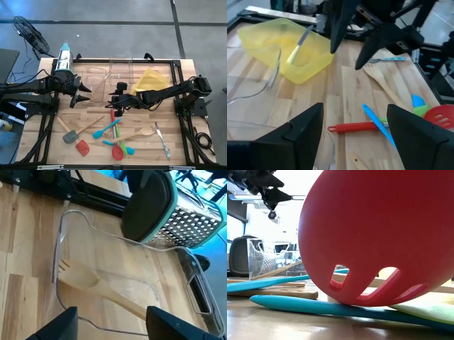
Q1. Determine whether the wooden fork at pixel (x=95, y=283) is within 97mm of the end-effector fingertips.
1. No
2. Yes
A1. 1

